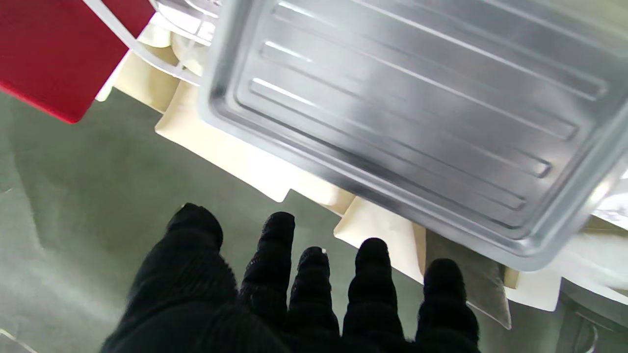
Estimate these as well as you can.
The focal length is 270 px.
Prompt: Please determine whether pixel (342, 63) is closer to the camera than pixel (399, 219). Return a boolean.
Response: true

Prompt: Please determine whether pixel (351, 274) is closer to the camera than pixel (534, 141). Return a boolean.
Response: false

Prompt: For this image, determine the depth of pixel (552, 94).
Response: 5.4 inches

